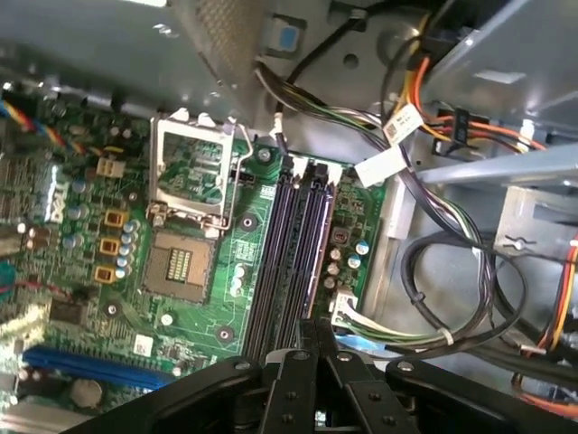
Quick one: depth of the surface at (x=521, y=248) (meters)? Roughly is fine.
I'd estimate 0.18 m.

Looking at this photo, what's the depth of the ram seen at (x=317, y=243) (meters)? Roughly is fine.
0.22 m, roughly.

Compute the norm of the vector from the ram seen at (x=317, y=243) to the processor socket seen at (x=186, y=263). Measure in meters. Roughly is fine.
0.08 m or so.

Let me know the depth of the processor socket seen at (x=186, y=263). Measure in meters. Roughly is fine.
It's about 0.23 m away.

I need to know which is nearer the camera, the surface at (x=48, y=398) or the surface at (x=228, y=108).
The surface at (x=228, y=108) is nearer the lens.

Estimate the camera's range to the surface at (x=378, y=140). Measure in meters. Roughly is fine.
0.21 m.

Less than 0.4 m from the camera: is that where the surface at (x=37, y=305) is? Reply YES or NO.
YES

